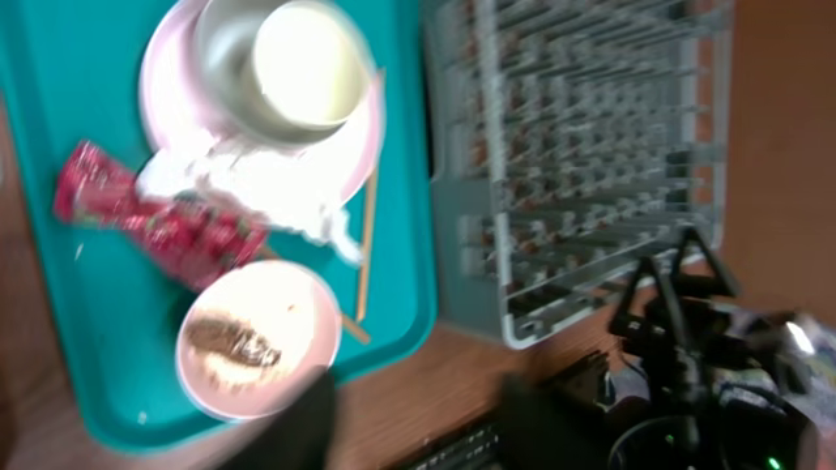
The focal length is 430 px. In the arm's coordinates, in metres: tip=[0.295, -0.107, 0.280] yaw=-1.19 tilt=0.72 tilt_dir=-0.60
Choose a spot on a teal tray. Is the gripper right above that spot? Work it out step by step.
Teal tray: at (71, 41)
Going straight down, the gripper lands at: (213, 261)
Error right in the image ~ -0.071 m
Error up in the image ~ 0.144 m
Image right, in the arm's axes = (cos(yaw), sin(yaw)) = (cos(-1.19), sin(-1.19)) = (0.372, -0.928)
Image up, in the arm's axes = (-sin(yaw), cos(yaw)) = (0.928, 0.372)
Move = error right * image right + error up * image up = -0.071 * (0.372, -0.928) + 0.144 * (0.928, 0.372) = (0.107, 0.119) m
New position = tip + move = (0.295, -0.107) + (0.107, 0.119) = (0.402, 0.012) m
Length of the move = sqrt(0.107**2 + 0.119**2) = 0.160 m
Lined up (within 0.02 m)? 0.160 >= 0.02, so no
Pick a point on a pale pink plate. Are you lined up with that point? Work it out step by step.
Pale pink plate: at (268, 282)
Going straight down, the gripper lands at: (213, 261)
Error right in the image ~ 0.049 m
Error up in the image ~ -0.026 m
Image right, in the arm's axes = (cos(yaw), sin(yaw)) = (cos(-1.19), sin(-1.19)) = (0.372, -0.928)
Image up, in the arm's axes = (-sin(yaw), cos(yaw)) = (0.928, 0.372)
Move = error right * image right + error up * image up = 0.049 * (0.372, -0.928) + (-0.026) * (0.928, 0.372) = (-0.006, -0.055) m
New position = tip + move = (0.295, -0.107) + (-0.006, -0.055) = (0.289, -0.162) m
Length of the move = sqrt((-0.006)**2 + (-0.055)**2) = 0.055 m
Lined up (within 0.02 m)? 0.055 >= 0.02, so no
